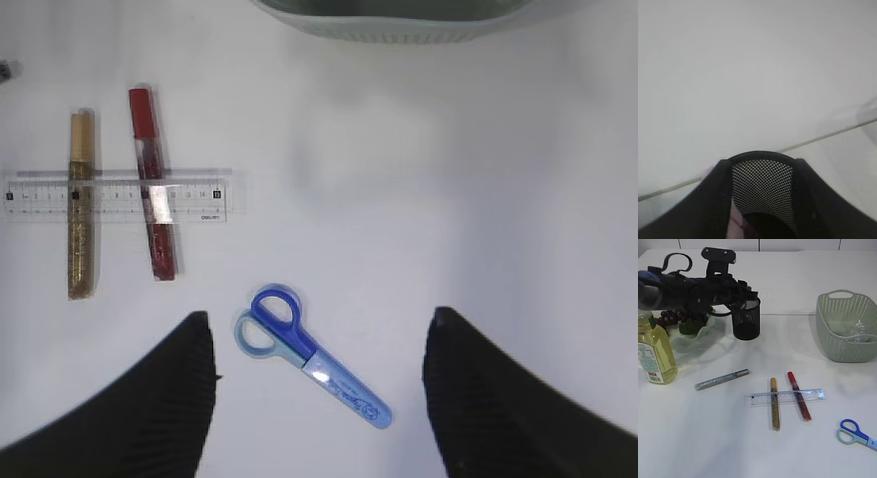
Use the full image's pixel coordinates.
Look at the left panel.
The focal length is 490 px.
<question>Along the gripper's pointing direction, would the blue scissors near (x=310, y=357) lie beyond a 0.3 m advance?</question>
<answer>No</answer>
